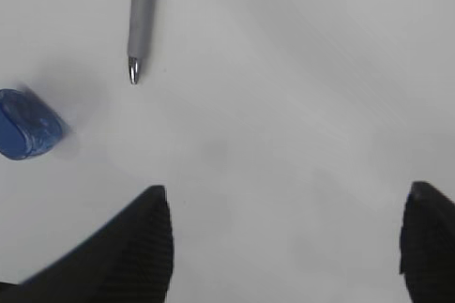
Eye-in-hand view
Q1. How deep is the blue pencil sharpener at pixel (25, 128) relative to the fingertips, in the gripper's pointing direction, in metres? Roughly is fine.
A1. 0.12 metres

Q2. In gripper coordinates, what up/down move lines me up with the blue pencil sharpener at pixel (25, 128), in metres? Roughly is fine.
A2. Down 0.04 metres

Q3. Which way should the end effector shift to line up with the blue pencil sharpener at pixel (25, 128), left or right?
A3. Left

